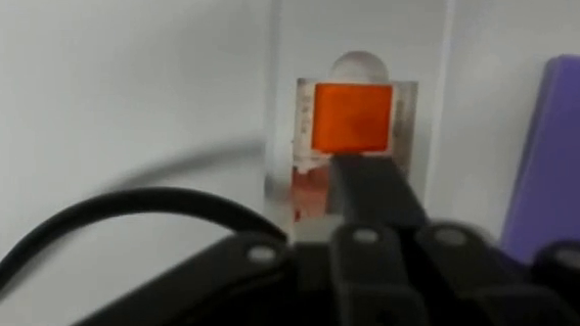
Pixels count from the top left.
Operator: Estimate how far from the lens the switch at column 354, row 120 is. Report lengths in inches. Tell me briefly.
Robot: The switch at column 354, row 120 sits 8.4in from the camera.
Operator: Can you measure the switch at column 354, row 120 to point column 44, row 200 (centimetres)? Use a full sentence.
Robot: The real-world distance between the switch at column 354, row 120 and point column 44, row 200 is approximately 11.6cm.
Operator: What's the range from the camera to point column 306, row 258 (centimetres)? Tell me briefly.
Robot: Measured from the camera, point column 306, row 258 is 13.2cm away.
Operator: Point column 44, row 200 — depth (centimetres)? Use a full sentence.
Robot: The z-distance from the camera to point column 44, row 200 is 25.8cm.
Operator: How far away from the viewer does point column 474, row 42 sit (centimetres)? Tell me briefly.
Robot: Point column 474, row 42 sits 24.4cm from the camera.
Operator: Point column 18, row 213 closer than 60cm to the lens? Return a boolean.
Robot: true
